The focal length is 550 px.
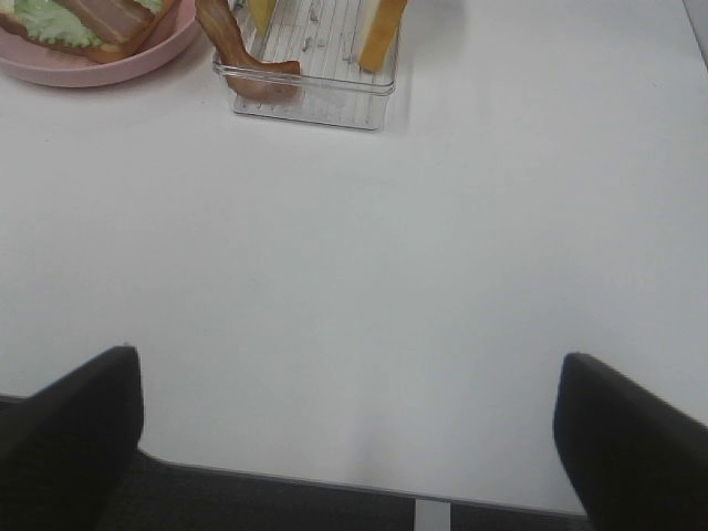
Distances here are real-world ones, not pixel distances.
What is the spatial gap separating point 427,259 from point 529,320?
0.076m

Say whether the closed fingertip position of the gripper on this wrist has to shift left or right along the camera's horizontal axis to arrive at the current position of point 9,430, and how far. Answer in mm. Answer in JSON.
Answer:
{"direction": "left", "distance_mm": 50}

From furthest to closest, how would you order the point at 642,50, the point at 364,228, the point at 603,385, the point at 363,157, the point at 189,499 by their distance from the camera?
the point at 642,50
the point at 363,157
the point at 364,228
the point at 189,499
the point at 603,385

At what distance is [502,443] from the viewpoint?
0.316 metres

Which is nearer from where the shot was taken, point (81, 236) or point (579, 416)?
point (579, 416)

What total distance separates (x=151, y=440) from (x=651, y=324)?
31.2 centimetres

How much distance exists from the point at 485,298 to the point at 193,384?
189 mm

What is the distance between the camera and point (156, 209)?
1.260ft

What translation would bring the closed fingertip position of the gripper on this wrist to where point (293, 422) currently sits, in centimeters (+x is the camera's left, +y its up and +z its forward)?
(3.4, -6.9, 19.4)

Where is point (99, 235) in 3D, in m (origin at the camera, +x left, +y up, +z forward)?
(0.170, 0.007, 0.371)

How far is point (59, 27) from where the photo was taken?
1.419 ft

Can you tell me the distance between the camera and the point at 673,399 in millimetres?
335

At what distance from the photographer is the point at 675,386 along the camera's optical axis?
0.339m

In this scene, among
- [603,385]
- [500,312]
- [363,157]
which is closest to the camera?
[603,385]

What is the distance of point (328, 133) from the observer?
43.0 cm

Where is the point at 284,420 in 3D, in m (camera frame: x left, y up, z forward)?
(0.039, -0.100, 0.315)

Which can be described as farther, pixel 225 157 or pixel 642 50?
pixel 642 50

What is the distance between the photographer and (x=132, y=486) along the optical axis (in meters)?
0.294

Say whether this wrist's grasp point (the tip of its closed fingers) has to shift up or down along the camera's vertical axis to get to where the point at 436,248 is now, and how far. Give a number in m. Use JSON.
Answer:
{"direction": "up", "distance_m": 0.029}

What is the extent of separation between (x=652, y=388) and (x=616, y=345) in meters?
0.031

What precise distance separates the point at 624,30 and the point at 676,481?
0.532m

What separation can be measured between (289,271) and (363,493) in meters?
0.141

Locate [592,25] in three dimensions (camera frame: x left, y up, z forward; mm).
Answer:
(-220, 202, 516)

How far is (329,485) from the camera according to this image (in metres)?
0.299

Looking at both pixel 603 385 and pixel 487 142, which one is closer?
pixel 603 385

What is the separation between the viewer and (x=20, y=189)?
0.386 meters

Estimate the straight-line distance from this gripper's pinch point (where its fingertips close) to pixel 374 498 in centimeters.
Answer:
21.0
